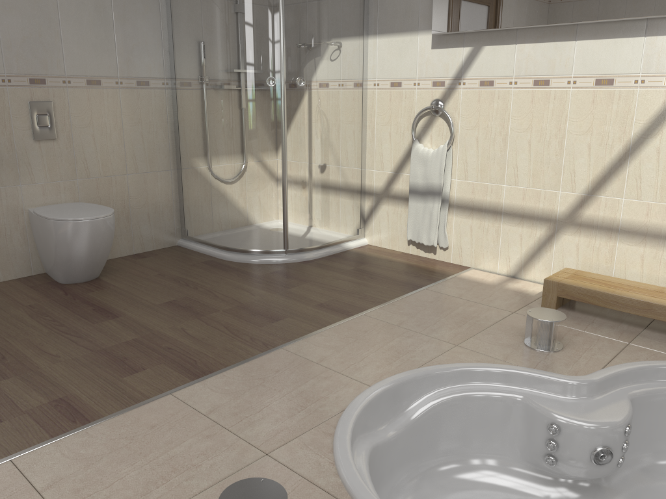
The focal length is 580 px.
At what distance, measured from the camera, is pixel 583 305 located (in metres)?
2.77

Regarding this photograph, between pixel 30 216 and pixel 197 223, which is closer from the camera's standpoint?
pixel 30 216

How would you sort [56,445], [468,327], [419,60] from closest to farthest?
[56,445] < [468,327] < [419,60]

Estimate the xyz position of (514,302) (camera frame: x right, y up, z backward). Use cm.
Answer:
(88, -26, -281)

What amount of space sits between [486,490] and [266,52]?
95.1 inches

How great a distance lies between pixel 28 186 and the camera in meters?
3.10

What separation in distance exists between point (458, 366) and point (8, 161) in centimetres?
249

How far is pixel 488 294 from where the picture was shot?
9.60ft

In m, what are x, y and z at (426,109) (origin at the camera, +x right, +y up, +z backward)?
(0.54, 0.81, -3.33)

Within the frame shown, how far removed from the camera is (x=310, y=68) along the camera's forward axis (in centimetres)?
327

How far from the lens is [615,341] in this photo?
7.76ft

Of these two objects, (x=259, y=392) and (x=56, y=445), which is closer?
(x=56, y=445)

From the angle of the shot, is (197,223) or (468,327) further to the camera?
(197,223)

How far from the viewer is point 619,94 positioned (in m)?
2.66

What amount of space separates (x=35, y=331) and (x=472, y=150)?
236 cm

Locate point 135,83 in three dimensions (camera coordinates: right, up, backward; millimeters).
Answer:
(-1174, 988, -3430)

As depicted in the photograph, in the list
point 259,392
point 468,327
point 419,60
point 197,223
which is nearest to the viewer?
point 259,392

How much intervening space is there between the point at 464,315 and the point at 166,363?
132 cm

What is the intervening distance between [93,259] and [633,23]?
2.82 m

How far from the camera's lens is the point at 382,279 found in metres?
3.14

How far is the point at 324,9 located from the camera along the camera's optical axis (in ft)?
10.7

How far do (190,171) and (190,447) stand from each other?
90.8 inches

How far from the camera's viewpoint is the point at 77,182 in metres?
3.28
